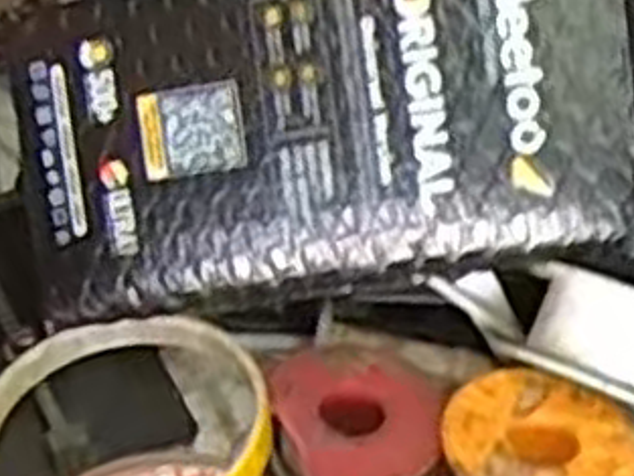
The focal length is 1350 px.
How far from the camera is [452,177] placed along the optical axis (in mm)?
385

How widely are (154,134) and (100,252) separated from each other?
0.123 ft

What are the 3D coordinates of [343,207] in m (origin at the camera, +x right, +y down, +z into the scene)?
(0.007, -0.008, 0.385)

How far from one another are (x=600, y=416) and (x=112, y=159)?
0.15 m

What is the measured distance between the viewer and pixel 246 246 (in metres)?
0.39

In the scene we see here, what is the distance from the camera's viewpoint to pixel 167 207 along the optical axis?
38.8 cm

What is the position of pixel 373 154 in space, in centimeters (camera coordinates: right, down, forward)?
(1.6, -2.3, 38.3)

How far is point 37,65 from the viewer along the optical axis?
1.279ft

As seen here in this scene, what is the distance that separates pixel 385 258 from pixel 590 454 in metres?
0.08

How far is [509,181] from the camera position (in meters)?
0.39

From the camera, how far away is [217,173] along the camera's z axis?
0.39 m

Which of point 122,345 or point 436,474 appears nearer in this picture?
point 436,474

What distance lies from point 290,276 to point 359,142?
43mm

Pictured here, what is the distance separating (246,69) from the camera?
1.269 ft

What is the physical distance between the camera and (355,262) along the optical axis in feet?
1.28

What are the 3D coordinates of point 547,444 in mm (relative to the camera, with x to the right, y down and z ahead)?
(63, 57, 378)

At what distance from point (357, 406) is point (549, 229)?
73mm

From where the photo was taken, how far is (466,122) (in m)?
0.38

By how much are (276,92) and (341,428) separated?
0.10 meters
